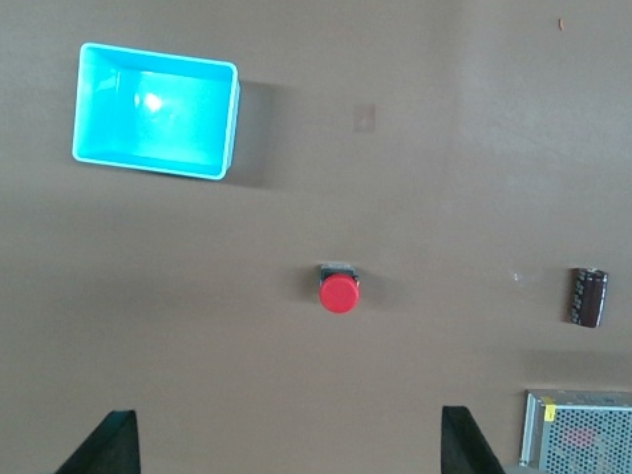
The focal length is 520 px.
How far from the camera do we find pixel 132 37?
535mm

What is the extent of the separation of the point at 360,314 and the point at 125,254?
0.881 ft

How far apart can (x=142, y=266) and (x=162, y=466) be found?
0.785ft

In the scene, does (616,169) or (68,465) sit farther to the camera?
(616,169)

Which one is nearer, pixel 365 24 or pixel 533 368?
pixel 365 24

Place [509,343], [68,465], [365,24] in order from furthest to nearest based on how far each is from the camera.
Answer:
[509,343] > [365,24] > [68,465]

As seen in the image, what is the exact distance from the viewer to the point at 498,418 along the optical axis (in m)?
0.601

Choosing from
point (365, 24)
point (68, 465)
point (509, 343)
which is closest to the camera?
point (68, 465)

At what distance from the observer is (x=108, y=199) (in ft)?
1.838

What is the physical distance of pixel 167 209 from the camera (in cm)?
56.2

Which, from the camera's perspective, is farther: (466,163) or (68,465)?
(466,163)

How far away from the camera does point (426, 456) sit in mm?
607

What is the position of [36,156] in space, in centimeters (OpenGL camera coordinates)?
(-30.0, 8.7, -55.3)

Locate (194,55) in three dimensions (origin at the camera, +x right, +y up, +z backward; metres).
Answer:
(-0.128, 0.191, -0.538)

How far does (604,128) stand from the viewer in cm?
55.2

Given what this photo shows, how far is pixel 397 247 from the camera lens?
570 mm

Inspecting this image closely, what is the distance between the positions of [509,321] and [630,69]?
0.306 metres

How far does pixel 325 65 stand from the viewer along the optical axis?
1.773 feet

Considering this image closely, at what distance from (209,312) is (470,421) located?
47.1 cm

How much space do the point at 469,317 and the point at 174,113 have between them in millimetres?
396

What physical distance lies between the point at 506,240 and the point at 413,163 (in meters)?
0.136

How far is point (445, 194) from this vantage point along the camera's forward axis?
562 mm

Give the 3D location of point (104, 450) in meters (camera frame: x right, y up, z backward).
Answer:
(-0.052, -0.053, -0.128)
